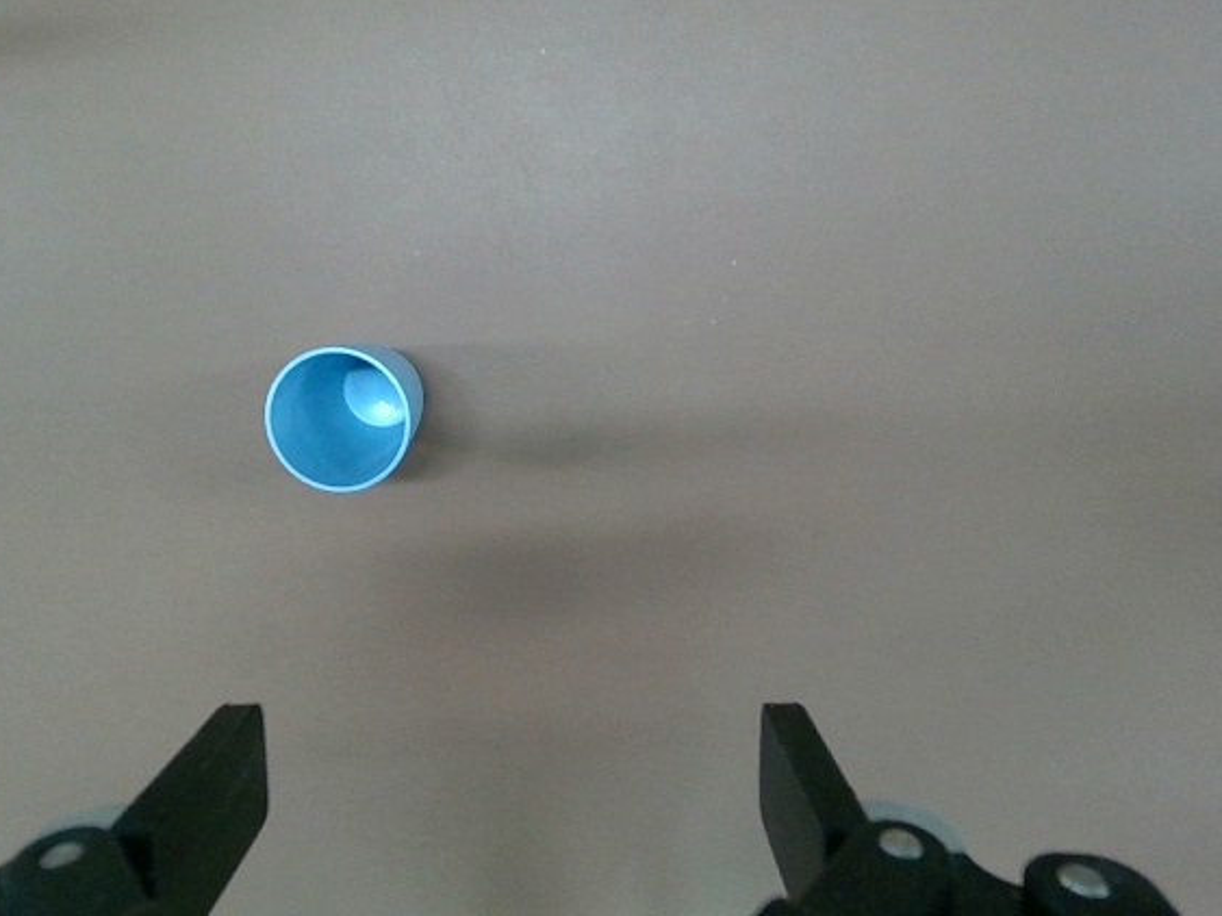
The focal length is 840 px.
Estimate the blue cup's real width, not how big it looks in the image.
3.3 in
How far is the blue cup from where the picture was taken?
21.4 in
